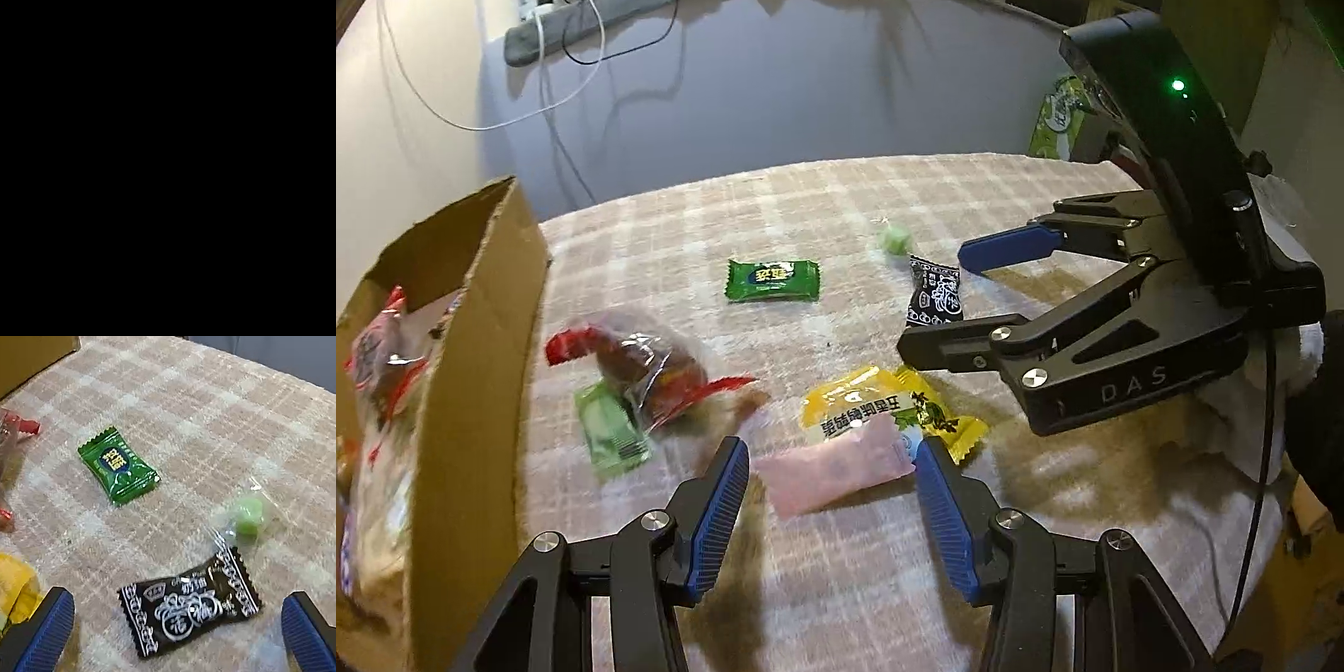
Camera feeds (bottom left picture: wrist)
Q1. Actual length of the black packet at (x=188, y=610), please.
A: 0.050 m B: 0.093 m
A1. A: 0.050 m

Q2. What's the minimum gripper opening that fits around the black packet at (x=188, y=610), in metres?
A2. 0.024 m

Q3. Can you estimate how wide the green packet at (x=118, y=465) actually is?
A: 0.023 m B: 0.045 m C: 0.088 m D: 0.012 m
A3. A: 0.023 m

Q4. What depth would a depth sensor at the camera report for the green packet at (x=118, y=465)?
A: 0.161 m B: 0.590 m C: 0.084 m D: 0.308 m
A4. A: 0.161 m

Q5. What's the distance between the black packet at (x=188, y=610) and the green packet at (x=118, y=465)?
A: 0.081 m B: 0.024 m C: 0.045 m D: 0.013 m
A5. A: 0.081 m

